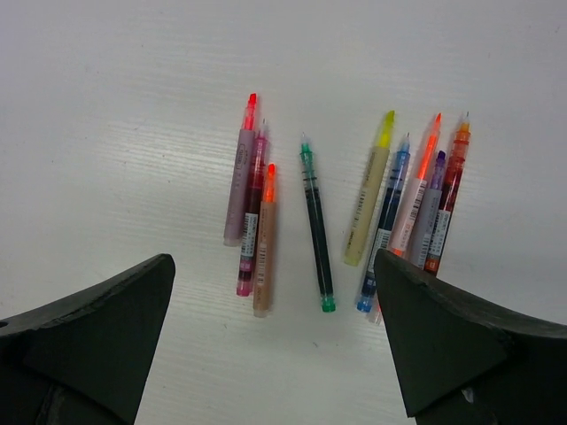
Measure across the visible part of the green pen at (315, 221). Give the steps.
Real size ≈ 12.3 cm
Endpoints: (303, 134), (329, 311)
Apparent size = √((329 − 303)² + (311 − 134)²) = 179 px
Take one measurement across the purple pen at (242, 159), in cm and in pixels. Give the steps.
Real size ≈ 10.5 cm
Endpoints: (231, 245), (251, 94)
Apparent size = √((251 − 231)² + (245 − 94)²) = 152 px
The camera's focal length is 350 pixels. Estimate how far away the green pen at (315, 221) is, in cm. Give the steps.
Depth = focal length × real size / apparent size = 350 × 12.3 / 179 = 24.1 cm
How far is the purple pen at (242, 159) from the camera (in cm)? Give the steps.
Depth = focal length × real size / apparent size = 350 × 10.5 / 152 = 24.2 cm
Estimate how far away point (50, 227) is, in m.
0.263
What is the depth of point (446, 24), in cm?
22.5
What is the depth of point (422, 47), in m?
0.228
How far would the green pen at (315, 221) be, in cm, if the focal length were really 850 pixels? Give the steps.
Depth = focal length × real size / apparent size = 850 × 12.3 / 179 = 58.4 cm
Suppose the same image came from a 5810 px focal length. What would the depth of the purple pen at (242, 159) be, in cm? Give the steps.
Depth = focal length × real size / apparent size = 5810 × 10.5 / 152 = 401.3 cm
